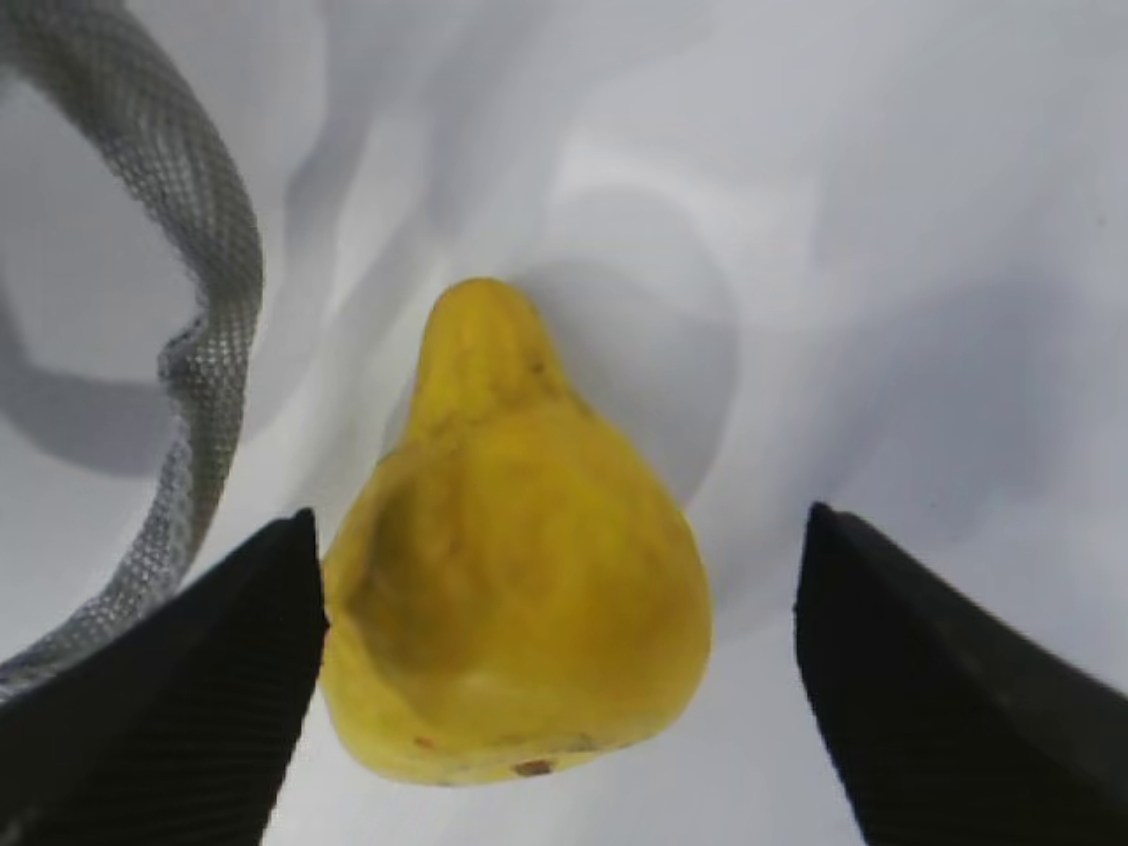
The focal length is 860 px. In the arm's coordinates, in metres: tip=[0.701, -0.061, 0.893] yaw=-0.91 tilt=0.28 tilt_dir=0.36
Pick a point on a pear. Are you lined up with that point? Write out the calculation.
Pear: at (519, 607)
Where the gripper would land: (555, 557)
Gap right in the image ≈ -0.006 m
Gap up in the image ≈ -0.006 m
Image right, in the arm's axes = (cos(yaw), sin(yaw)) = (cos(-0.91), sin(-0.91)) = (0.614, -0.790)
Image up, in the arm's axes = (-sin(yaw), cos(yaw)) = (0.790, 0.614)
Move = gap right * image right + gap up * image up = -0.006 * (0.614, -0.790) + (-0.006) * (0.790, 0.614) = (-0.008, 0.001) m
Target = tip + move = (0.701, -0.061) + (-0.008, 0.001) = (0.693, -0.060) m
Length of the move = sqrt((-0.008)^2 + 0.001^2) = 0.008 m
Lined up (within 0.02 m)? 0.008 < 0.02, so yes
